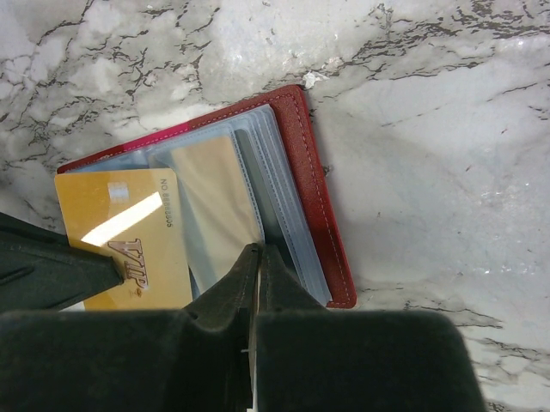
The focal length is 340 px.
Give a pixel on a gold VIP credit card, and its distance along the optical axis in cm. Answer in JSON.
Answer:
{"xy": [130, 245], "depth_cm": 16.4}

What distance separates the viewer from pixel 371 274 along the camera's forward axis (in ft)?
0.51

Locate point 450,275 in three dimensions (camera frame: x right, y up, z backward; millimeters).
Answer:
(74, -29, -143)

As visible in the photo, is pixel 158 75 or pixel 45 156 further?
pixel 45 156

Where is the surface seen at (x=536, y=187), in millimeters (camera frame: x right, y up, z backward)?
(94, 8, -120)

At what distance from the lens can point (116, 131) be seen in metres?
0.18

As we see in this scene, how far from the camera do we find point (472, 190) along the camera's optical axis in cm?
12.8

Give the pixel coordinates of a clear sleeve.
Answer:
(273, 210)

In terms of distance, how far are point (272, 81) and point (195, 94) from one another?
0.04 m

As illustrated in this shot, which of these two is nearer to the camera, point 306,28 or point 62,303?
point 306,28

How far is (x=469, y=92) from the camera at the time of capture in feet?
0.39

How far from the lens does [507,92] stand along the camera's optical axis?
0.372ft

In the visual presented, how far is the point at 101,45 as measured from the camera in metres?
0.16

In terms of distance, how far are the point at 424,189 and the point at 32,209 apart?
0.25 meters

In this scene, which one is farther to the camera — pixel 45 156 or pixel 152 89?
pixel 45 156

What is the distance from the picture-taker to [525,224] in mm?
126

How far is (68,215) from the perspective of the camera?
0.16 m

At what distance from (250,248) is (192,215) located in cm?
3.7

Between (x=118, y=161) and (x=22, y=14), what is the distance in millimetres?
92
